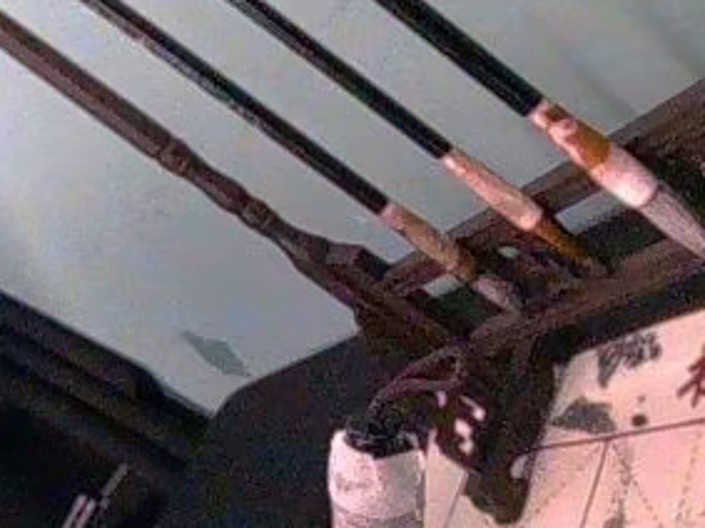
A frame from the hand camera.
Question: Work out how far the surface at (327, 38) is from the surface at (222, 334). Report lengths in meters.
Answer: 0.418m

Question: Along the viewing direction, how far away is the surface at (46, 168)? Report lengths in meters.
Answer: 0.716m

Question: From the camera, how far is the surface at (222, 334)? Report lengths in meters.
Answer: 0.850m

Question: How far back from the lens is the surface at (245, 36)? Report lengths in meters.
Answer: 0.504m

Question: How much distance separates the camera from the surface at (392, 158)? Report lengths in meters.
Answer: 0.538m

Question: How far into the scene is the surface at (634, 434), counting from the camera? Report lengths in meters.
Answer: 0.383m

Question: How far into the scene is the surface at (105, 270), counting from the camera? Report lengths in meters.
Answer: 0.827m

